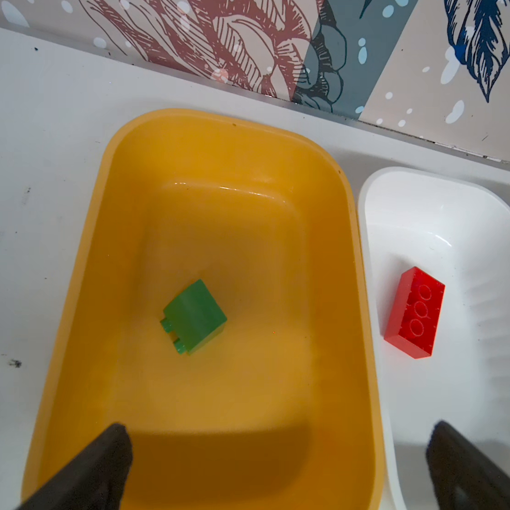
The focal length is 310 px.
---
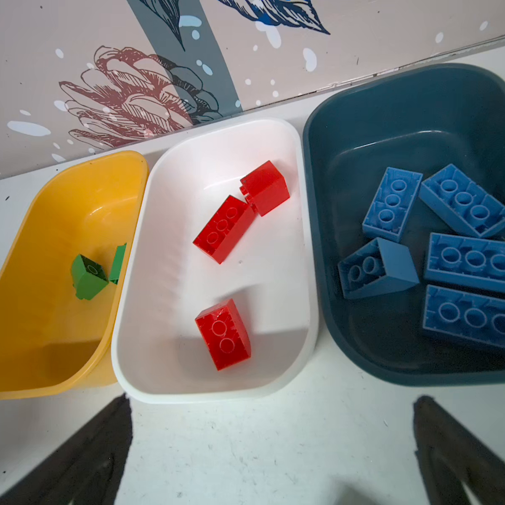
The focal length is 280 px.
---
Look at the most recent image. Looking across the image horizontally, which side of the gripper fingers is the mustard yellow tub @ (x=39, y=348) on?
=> left
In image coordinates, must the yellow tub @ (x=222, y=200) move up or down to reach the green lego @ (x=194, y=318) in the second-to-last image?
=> down
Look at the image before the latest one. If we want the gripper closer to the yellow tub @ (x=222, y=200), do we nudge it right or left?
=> left
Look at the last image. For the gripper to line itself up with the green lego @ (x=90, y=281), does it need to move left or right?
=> left
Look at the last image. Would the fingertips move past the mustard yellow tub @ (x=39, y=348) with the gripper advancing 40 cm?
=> yes
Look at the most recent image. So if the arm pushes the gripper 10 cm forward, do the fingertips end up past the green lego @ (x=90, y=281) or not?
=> no
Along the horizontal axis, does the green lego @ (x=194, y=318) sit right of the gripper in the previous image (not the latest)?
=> no
